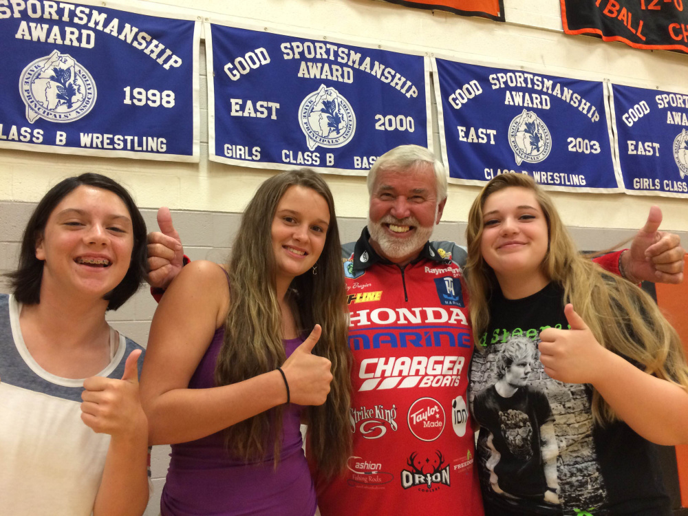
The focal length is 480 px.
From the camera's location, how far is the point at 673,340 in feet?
4.78

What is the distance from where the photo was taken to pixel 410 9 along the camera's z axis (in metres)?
3.40

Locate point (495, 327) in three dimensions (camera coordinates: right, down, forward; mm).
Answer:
(532, 245, 1672)

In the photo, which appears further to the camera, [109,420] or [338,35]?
[338,35]

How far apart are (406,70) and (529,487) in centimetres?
273

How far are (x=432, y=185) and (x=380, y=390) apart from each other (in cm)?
82

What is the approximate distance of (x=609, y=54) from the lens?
12.8 ft

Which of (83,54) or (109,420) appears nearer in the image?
(109,420)

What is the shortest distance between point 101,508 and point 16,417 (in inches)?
11.8

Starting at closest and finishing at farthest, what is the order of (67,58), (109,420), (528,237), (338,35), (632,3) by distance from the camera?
(109,420) < (528,237) < (67,58) < (338,35) < (632,3)

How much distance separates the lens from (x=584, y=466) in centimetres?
142

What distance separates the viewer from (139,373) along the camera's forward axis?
1.43 meters

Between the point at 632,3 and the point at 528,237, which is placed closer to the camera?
the point at 528,237

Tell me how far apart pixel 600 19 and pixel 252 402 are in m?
4.13

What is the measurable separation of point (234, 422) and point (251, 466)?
182 millimetres

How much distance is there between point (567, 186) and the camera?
11.9ft

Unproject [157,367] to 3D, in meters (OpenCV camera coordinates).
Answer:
(-0.49, 0.29, 1.25)

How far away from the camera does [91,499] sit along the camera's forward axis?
1187mm

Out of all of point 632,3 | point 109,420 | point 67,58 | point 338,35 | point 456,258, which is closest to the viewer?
point 109,420

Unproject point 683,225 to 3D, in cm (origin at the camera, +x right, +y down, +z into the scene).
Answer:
(281, -27, 394)

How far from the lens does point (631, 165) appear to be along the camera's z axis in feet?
12.5

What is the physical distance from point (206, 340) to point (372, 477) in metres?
0.70

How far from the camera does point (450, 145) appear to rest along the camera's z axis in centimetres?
335
